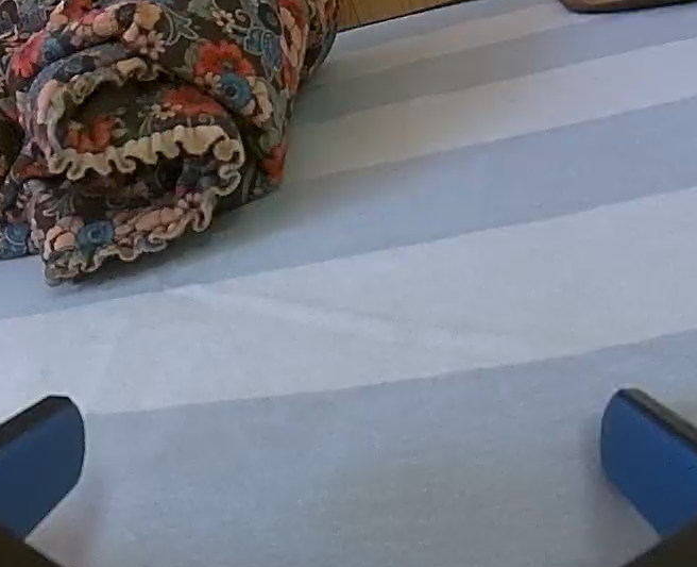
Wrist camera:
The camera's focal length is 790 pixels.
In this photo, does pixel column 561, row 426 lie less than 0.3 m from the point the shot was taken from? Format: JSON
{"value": true}

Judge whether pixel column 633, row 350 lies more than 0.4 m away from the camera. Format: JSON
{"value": false}

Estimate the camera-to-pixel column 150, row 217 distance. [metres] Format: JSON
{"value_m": 0.211}

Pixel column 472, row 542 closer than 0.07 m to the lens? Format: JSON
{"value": false}

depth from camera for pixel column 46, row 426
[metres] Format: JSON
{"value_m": 0.117}

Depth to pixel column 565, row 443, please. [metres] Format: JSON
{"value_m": 0.134}

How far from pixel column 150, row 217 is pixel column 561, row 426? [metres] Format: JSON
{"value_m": 0.126}

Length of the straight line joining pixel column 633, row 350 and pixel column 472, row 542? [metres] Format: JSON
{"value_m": 0.054}

